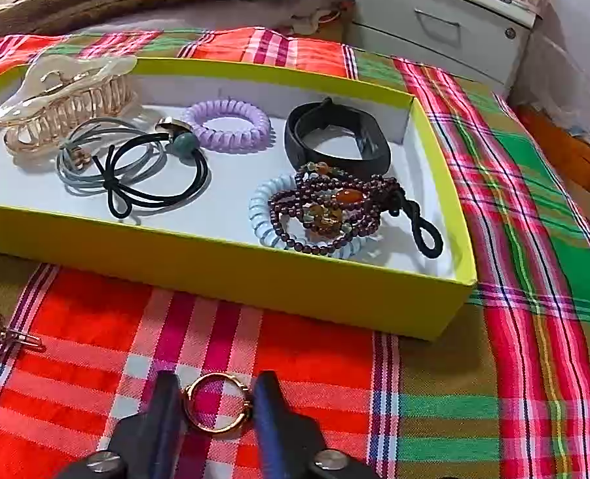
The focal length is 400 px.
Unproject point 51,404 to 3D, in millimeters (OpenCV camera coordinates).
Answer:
(-77, 52, 104)

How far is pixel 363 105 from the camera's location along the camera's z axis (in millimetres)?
233

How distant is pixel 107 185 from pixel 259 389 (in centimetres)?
11.0

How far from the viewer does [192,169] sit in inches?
7.57

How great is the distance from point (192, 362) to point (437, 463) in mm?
90

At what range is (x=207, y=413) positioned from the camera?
0.11 m

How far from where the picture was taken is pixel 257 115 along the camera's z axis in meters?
0.23

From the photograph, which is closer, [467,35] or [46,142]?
[46,142]

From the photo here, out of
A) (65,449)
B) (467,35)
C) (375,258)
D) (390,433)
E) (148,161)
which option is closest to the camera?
(65,449)

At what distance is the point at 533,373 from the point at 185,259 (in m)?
0.15

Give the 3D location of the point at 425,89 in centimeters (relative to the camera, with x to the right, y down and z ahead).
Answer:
(11.5, -12.8, 31.7)

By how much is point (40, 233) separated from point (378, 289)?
0.391 feet

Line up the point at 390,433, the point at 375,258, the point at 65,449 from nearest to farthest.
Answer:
the point at 65,449 < the point at 390,433 < the point at 375,258

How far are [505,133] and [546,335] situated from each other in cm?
19.5

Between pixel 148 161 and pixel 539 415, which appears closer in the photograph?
pixel 539 415

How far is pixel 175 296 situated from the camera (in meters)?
0.14

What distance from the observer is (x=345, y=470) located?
0.238 ft

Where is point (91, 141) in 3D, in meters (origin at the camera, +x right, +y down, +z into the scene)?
(-0.105, -0.055, 0.190)

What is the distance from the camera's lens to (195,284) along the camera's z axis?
13.6 centimetres

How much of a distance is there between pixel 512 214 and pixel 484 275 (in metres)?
0.06

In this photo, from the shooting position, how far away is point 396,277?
4.76 inches

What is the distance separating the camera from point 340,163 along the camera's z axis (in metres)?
0.19
